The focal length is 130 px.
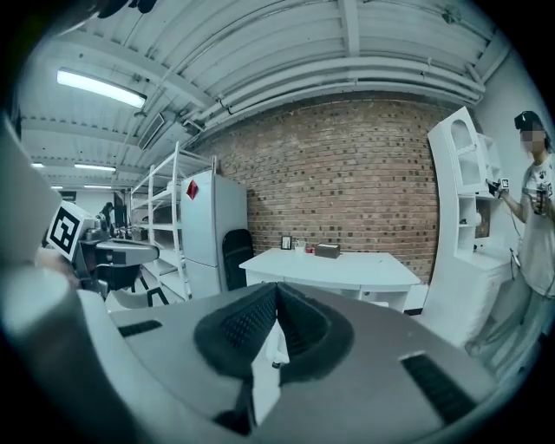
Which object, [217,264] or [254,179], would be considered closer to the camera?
[217,264]

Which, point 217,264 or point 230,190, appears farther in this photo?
point 230,190

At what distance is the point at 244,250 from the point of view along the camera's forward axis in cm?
134.2

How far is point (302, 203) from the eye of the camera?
1313mm

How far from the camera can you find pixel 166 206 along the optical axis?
236.4 centimetres

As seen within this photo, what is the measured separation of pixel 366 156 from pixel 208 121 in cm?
202.3

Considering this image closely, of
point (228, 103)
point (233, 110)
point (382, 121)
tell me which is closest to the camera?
point (382, 121)

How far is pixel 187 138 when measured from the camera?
1835 millimetres

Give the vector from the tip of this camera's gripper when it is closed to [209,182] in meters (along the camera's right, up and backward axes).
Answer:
(-0.550, 0.368, -0.899)

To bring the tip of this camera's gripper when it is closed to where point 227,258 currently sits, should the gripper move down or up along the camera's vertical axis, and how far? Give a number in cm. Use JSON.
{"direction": "down", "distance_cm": 29.9}

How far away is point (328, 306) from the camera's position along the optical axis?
0.212ft

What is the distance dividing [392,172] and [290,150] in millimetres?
1057

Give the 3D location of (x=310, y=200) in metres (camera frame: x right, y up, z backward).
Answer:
(0.350, 0.194, -1.277)

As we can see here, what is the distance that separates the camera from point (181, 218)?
118.6cm

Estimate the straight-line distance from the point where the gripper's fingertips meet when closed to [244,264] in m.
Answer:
0.95

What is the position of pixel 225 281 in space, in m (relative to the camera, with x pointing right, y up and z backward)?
(-0.474, -0.582, -1.130)

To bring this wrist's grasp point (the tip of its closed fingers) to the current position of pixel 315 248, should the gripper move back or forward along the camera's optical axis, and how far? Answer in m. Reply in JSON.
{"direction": "forward", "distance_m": 1.016}

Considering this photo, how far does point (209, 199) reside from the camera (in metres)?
1.01

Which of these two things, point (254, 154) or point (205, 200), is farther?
point (254, 154)

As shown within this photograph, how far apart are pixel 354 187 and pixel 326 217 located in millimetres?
387

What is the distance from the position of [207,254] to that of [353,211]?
1383mm

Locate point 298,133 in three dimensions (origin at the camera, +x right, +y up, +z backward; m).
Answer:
(0.251, 0.959, -1.275)

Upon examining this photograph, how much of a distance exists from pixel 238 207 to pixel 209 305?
4.444 ft

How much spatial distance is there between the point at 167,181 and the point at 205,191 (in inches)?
70.14

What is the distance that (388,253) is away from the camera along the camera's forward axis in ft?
3.11

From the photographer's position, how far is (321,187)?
4.025ft

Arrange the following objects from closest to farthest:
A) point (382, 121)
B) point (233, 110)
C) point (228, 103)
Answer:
1. point (382, 121)
2. point (228, 103)
3. point (233, 110)
